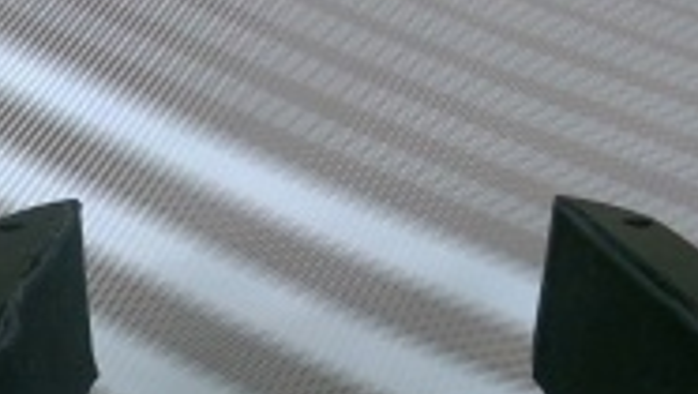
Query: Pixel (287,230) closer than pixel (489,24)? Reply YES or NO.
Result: YES
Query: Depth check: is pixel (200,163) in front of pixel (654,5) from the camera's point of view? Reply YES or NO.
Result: YES
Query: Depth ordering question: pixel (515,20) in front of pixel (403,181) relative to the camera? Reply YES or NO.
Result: NO
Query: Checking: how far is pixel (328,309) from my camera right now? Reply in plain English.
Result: The depth of pixel (328,309) is 0.157 meters.
